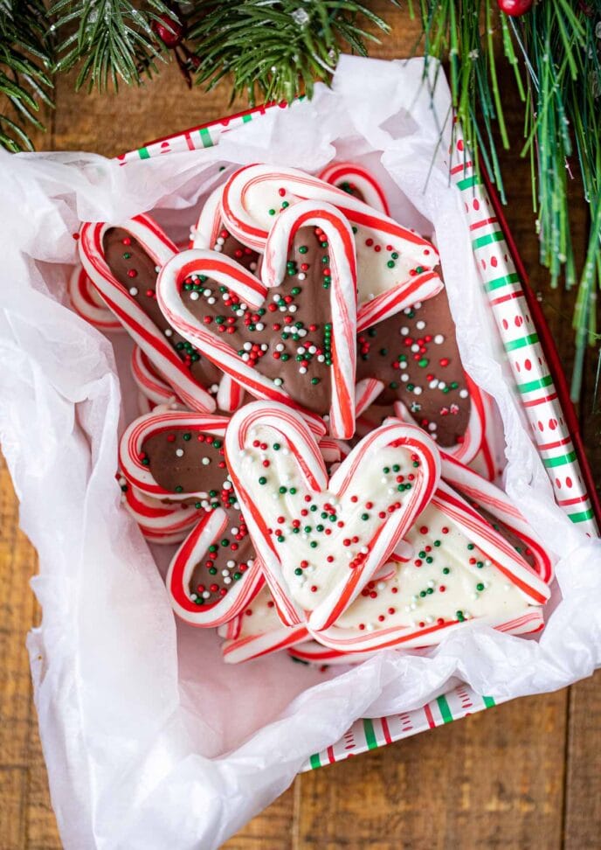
**Question:** please estimate depth for the candy cane heart at (443,585)
1. 36 cm
2. 24 cm
3. 55 cm
4. 16 cm
**Answer:** 1

